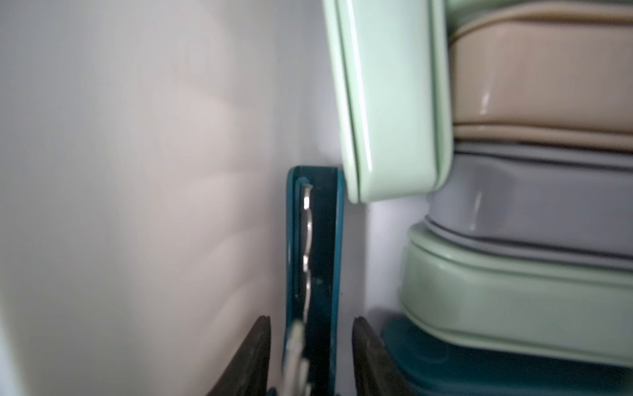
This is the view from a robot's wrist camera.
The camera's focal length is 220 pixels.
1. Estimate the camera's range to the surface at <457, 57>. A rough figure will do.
Approx. 6 cm.
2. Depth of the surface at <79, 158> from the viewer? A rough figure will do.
Approx. 10 cm.
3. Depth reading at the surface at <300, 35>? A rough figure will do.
Approx. 8 cm.
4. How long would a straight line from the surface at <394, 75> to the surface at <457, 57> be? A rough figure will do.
Approx. 2 cm.
